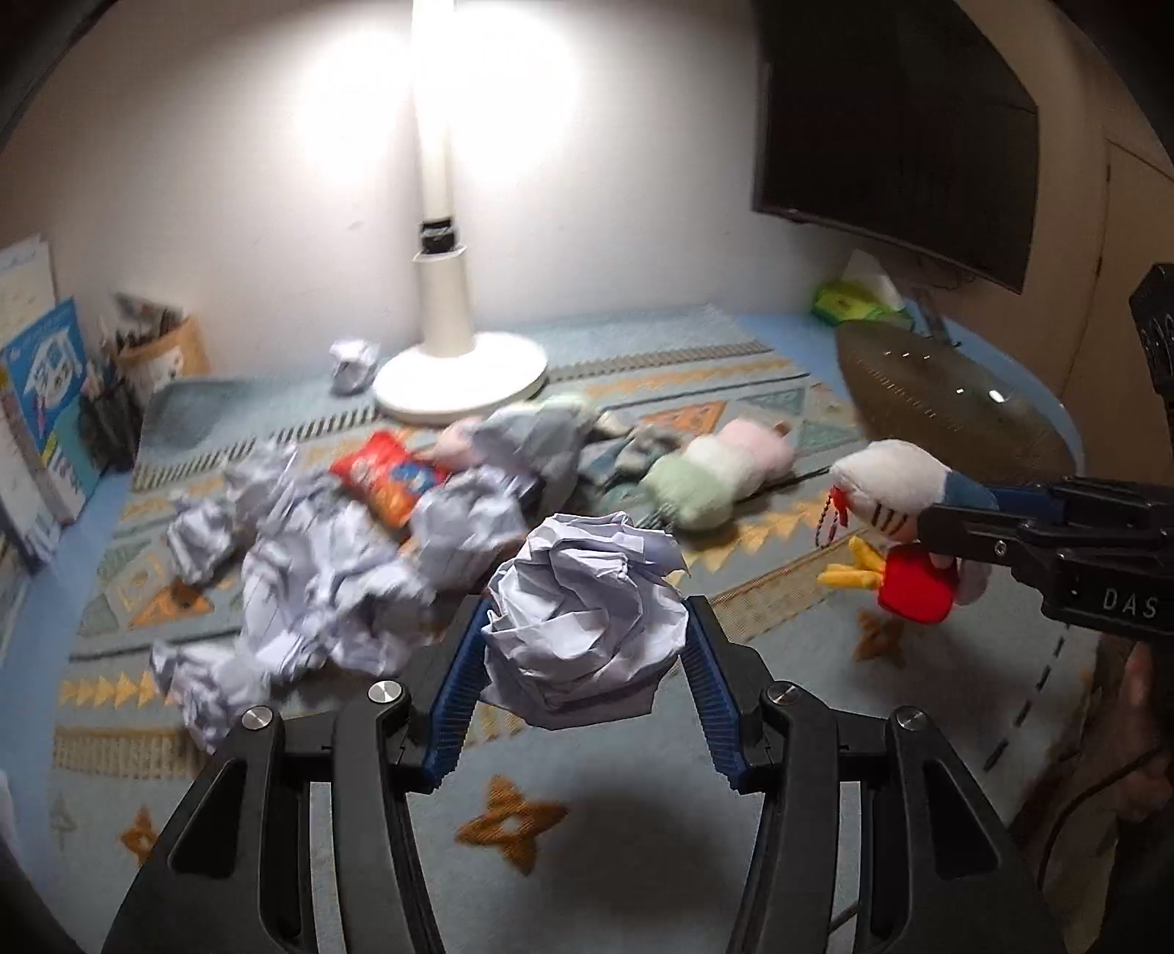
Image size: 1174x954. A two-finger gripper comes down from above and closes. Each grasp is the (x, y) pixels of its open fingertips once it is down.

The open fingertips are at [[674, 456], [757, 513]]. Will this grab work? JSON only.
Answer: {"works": true}

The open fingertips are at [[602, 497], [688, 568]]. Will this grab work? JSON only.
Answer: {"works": false, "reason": "misses"}

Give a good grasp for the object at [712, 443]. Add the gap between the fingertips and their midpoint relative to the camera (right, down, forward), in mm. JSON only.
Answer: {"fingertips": [[677, 448], [769, 514]], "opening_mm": 78, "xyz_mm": [86, -7, 270]}

